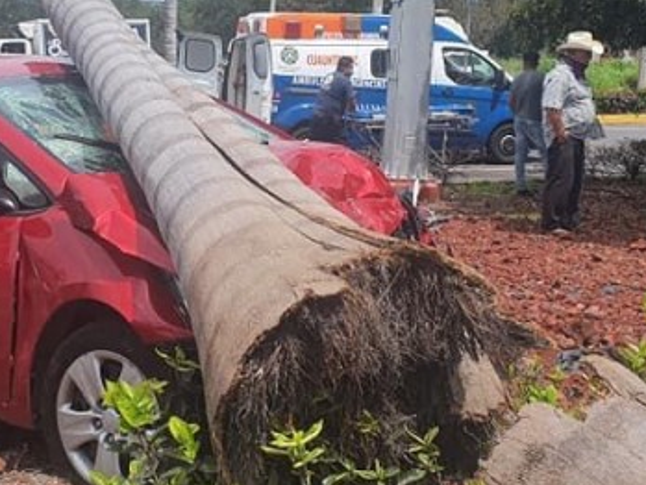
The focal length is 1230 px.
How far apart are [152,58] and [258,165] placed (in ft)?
5.47

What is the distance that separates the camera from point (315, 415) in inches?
127

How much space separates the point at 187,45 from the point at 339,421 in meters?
11.3

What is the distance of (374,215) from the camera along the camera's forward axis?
16.2 feet

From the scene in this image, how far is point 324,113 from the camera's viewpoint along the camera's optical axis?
14005 mm

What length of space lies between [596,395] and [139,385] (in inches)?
50.6

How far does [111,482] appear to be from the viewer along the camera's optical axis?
3336 millimetres

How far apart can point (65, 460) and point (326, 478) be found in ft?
5.08

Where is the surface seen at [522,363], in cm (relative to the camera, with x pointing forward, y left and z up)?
(351, -57, -34)

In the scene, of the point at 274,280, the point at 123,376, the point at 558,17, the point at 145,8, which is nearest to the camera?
the point at 274,280

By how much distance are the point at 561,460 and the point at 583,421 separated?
151 mm

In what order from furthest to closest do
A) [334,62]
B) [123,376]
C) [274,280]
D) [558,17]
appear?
[334,62], [558,17], [123,376], [274,280]

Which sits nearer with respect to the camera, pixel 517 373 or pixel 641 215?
pixel 517 373

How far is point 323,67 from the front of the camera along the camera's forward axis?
708 inches

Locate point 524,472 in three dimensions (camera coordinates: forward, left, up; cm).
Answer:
(323, -52, -59)

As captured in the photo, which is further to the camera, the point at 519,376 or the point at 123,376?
the point at 123,376

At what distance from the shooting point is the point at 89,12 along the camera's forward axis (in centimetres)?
616

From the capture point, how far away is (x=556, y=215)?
33.5 feet

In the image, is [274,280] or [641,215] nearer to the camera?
[274,280]

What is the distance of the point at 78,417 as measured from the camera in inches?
170

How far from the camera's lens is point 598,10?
10939 millimetres

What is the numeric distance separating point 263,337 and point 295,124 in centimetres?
1476

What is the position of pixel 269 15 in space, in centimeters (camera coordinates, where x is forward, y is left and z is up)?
(1928, 85, 359)
